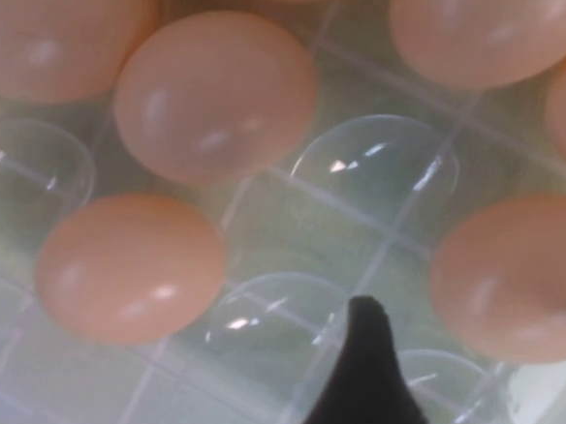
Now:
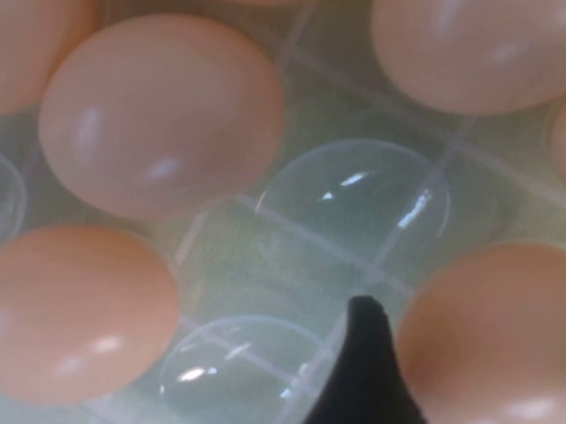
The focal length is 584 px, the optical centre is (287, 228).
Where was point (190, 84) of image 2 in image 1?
[238, 68]
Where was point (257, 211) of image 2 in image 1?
[290, 181]
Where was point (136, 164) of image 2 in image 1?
[194, 135]
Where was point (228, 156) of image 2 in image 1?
[269, 127]
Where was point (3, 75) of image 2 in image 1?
[85, 64]
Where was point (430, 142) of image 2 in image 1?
[441, 117]
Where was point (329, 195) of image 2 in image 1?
[354, 164]
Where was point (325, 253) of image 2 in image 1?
[350, 217]
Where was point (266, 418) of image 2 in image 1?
[299, 365]
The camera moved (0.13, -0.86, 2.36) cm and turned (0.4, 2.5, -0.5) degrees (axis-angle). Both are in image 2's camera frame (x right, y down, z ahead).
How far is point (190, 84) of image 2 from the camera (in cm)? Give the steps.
In image 1: (238, 68)
Lens distortion: small
With the camera's turn undone = (238, 68) rotated by (-0.4, -2.5, 0.5) degrees = (214, 71)
Parallax in x = 214 - 190 = 24 px
Pixels from centre = 214 - 287 = -73 px
Depth = (focal length · move right - pixels from centre · move ahead) / parallax = (584 · 0.13 - (-73) · 2.36) / 24 = (75.92 - (-172.28)) / 24 = 248.2 / 24 = 10.3 cm
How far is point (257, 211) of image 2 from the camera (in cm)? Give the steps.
In image 1: (290, 181)
Lens distortion: small
With the camera's turn undone = (290, 181) rotated by (-0.4, -2.5, 0.5) degrees = (265, 185)
Parallax in y = 185 - 211 = -26 px
Pixels from centre = 185 - 228 = -43 px
Depth = (focal length · move down - pixels from centre · move ahead) / parallax = (584 · (-0.86) - (-43) · 2.36) / (-26) = (-502.24 - (-101.48)) / (-26) = -400.76 / (-26) = 15.4 cm
